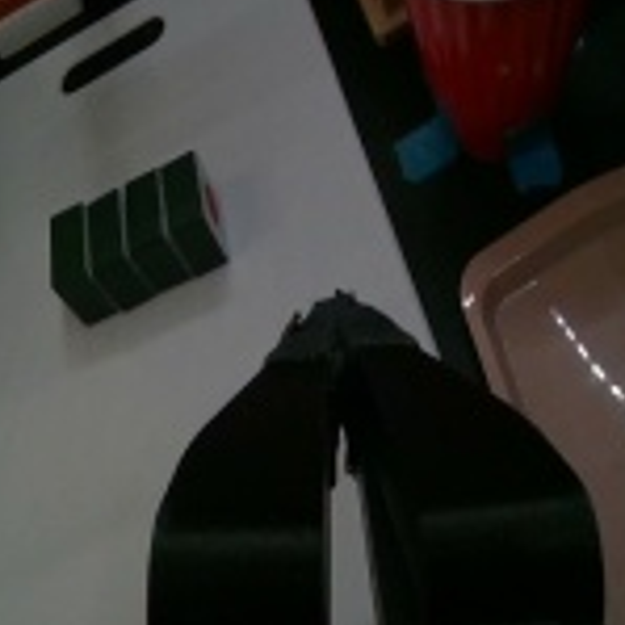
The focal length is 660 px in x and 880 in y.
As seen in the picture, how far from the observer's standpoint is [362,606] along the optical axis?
29.7cm

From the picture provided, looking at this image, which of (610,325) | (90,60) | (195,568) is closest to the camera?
(195,568)

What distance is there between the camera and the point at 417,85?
0.395 m

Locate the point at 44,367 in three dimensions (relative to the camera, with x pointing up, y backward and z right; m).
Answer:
(-0.024, -0.394, -0.161)

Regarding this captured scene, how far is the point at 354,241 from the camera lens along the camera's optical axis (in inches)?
14.41

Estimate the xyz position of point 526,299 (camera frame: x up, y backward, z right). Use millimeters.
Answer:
(5, -328, 106)

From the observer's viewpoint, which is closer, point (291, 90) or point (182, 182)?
point (182, 182)

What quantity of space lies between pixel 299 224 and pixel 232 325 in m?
0.058

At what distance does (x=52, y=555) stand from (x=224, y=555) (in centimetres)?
31.2

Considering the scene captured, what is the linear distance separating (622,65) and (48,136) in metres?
0.382

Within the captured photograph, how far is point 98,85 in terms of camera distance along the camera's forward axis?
47.4 centimetres

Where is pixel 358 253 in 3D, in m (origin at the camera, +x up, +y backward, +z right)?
(0.025, -0.362, 0.025)

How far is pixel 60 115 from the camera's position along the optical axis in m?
0.474

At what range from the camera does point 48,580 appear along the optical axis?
1.128ft

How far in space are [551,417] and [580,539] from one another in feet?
0.810

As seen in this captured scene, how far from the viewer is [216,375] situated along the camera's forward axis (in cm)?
35.9

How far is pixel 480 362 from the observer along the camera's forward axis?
0.323 meters

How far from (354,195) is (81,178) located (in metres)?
0.194

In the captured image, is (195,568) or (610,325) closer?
(195,568)

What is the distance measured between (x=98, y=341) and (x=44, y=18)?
0.788 ft

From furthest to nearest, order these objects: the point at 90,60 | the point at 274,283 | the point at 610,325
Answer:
the point at 90,60
the point at 274,283
the point at 610,325

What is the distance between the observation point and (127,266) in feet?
1.185

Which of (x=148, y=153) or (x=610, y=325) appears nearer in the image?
(x=610, y=325)
